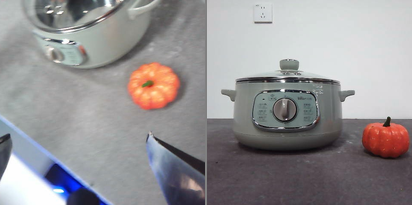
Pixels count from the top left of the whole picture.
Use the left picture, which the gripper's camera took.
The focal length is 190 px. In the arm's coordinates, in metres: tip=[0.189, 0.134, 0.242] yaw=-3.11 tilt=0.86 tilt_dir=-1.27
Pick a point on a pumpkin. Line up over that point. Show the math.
Pumpkin: pixel (153, 85)
Spot straight below the gripper: (118, 173)
Error right in the image ≈ 0.074 m
Error up in the image ≈ 0.131 m
Image right, in the arm's axes = (cos(yaw), sin(yaw)) = (cos(-3.11), sin(-3.11)) = (-1.000, -0.032)
Image up, in the arm's axes = (-sin(yaw), cos(yaw)) = (0.032, -1.000)
Move = error right · image right + error up · image up = 0.074 · (-1.000, -0.032) + 0.131 · (0.032, -1.000) = (-0.070, -0.133) m
Target = tip + move = (0.189, 0.134) + (-0.070, -0.133) = (0.119, 0.001) m
Distance to move = √((-0.070)² + (-0.133)²) = 0.150 m
Already lined up (within 0.02 m)? 0.150 ≥ 0.02, so no
